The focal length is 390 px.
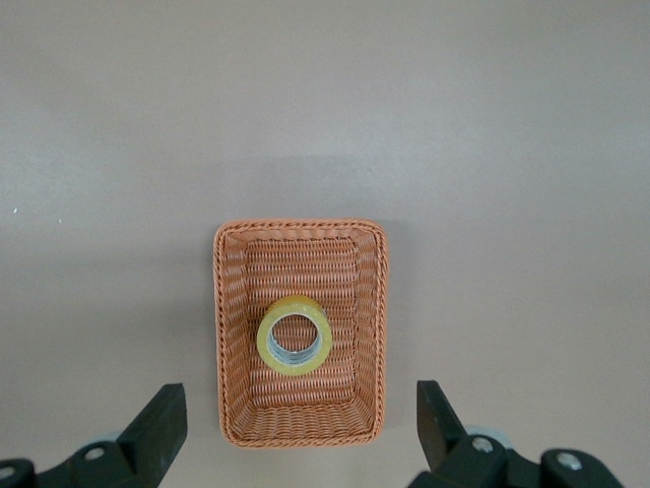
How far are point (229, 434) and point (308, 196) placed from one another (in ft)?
1.222

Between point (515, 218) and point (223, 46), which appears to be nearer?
point (223, 46)

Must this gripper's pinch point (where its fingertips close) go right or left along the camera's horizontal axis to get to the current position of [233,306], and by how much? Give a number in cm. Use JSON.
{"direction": "left", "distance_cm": 13.0}

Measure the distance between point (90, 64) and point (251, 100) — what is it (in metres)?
0.236

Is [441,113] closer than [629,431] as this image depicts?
Yes

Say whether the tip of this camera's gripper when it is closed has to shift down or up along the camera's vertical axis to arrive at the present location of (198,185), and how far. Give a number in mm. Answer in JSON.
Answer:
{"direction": "up", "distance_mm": 150}

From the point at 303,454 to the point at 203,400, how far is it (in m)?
0.188

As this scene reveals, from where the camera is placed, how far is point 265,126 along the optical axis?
58.4 cm

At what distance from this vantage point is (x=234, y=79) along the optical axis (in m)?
0.574

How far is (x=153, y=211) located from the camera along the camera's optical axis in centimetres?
59.4

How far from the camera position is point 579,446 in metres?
0.668

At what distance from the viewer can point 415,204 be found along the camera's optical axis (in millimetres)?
607

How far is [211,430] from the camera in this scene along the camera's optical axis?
2.088ft

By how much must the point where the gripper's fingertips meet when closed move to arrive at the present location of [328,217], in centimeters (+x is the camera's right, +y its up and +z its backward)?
(1.2, 10.4, -44.1)

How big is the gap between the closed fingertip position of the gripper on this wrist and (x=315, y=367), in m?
0.437

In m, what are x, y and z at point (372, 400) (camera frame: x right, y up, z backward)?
(0.069, -0.237, -0.601)

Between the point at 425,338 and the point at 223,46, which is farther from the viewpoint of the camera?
the point at 425,338

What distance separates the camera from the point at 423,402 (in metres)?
0.138

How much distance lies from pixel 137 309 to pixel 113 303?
0.126 feet

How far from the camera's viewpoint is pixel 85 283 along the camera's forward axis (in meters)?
0.603

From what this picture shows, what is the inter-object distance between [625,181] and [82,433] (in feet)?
3.131

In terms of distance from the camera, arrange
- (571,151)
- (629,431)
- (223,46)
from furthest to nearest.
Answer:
(629,431) → (571,151) → (223,46)

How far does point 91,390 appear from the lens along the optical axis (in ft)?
2.040

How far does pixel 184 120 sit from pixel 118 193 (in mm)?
149

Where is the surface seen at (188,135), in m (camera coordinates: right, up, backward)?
(-0.207, 0.163, -0.582)

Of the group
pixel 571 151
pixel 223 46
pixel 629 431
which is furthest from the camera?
pixel 629 431

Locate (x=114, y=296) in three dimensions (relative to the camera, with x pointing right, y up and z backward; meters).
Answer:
(-0.331, -0.079, -0.607)
